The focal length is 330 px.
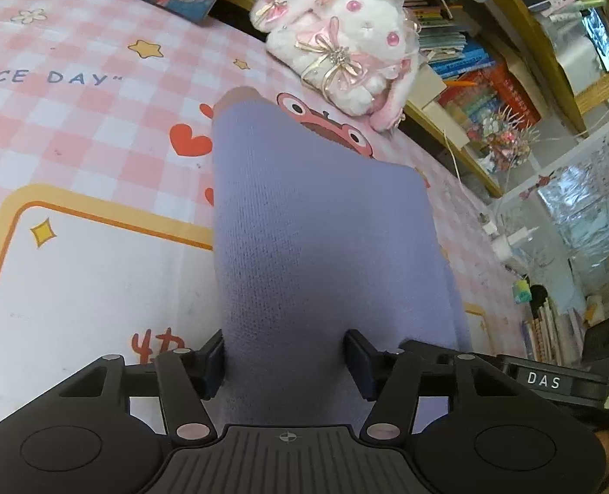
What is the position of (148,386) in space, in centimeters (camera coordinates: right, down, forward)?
(-4.6, 4.1, 8.2)

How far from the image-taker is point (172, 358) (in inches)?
3.59

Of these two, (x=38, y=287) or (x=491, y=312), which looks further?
(x=491, y=312)

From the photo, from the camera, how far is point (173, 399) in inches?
2.69

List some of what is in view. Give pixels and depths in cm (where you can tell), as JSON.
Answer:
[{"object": "pink checked cloth", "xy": [71, 111], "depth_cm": 16.7}, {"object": "white plush rabbit", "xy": [345, 42], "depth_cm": 33.3}, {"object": "lavender knit garment", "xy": [315, 237]}]

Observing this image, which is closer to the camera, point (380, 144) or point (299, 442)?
point (299, 442)

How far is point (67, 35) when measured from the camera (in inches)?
7.66

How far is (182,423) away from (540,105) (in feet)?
2.711

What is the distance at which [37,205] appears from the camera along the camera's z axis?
0.128 m

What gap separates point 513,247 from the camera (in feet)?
1.776

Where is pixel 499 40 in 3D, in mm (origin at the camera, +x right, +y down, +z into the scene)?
(404, -424, 474)

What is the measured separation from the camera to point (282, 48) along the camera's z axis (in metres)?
0.344

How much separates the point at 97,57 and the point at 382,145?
1.176 ft

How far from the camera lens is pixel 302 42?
338 millimetres

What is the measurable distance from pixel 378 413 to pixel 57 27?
0.382 meters

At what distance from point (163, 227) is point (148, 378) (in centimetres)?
10.7

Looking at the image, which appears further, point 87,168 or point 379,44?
point 379,44

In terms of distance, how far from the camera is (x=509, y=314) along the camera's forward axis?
42.6 cm
